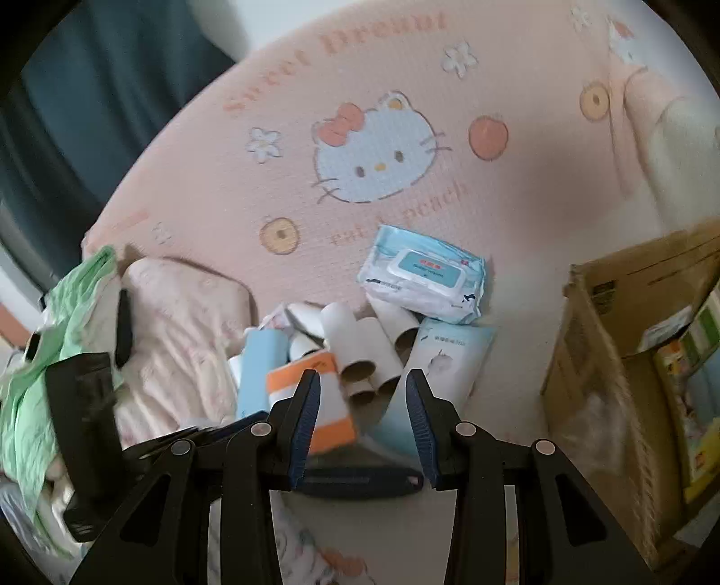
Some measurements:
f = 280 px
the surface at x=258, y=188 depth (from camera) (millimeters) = 361
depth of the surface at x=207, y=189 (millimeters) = 361
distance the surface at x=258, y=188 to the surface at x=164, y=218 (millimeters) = 208
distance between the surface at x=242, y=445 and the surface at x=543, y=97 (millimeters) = 408
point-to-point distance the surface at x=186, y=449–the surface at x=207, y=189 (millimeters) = 413
